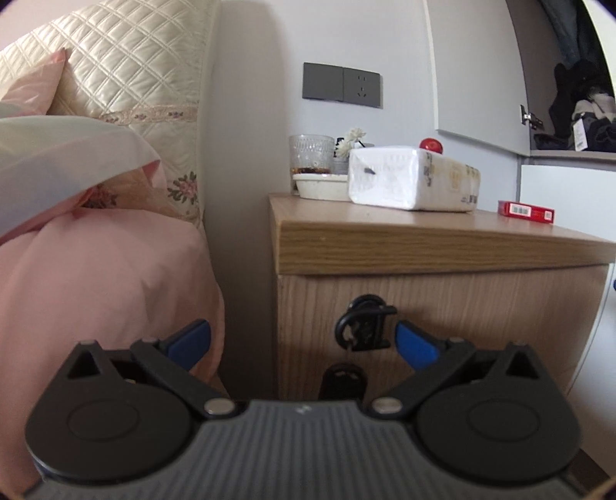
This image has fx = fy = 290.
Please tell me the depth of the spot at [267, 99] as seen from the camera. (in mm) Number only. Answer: 516
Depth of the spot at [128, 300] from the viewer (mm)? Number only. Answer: 165
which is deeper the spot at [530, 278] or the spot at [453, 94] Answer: spot at [453, 94]
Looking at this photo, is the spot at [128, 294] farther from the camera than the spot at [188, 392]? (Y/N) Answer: Y
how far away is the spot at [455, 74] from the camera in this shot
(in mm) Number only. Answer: 533
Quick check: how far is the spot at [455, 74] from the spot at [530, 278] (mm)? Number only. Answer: 630
